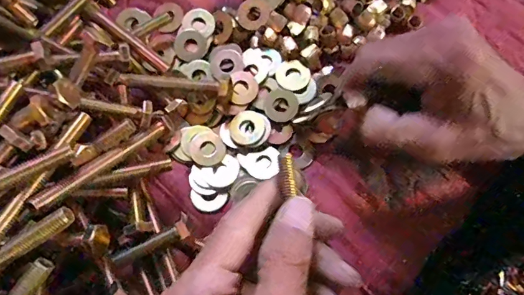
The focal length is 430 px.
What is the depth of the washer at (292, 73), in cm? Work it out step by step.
Endpoints: (274, 76), (311, 76)
Real span: about 2.6 cm
Span in pixels = 311 - 274 = 37 px
Depth = focal length * real span / span in pixels = 430 * 2.6 / 37 = 30.2 cm
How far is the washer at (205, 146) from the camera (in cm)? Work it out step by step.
Endpoints: (188, 149), (226, 148)
Real span: about 2.6 cm
Span in pixels = sqrt((226 - 188)^2 + (149 - 148)^2) = 38 px
Depth = focal length * real span / span in pixels = 430 * 2.6 / 38 = 29.4 cm
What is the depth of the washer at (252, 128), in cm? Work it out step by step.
Endpoints: (228, 128), (271, 128)
Real span: about 2.9 cm
Span in pixels = 271 - 228 = 43 px
Depth = focal length * real span / span in pixels = 430 * 2.9 / 43 = 29.0 cm
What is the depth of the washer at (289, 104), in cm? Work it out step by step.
Endpoints: (263, 105), (299, 105)
Real span: about 2.5 cm
Span in pixels = 299 - 263 = 36 px
Depth = focal length * real span / span in pixels = 430 * 2.5 / 36 = 29.9 cm
